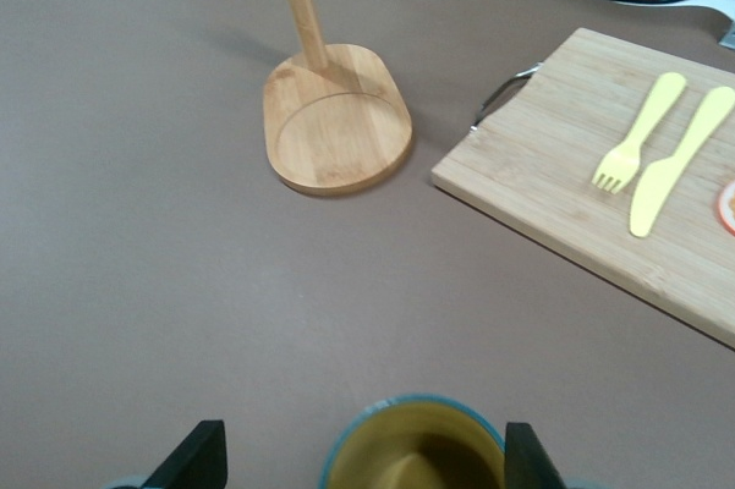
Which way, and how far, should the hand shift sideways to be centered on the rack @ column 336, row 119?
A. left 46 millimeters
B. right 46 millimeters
A.
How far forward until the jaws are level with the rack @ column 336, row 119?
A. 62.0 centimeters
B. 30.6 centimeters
B.
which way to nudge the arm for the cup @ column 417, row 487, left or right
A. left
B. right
B.
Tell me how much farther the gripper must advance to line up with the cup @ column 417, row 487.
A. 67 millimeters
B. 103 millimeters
B.
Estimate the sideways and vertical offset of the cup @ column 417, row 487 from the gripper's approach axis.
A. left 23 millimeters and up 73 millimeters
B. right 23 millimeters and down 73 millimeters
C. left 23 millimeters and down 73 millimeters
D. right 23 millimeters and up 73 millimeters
B.
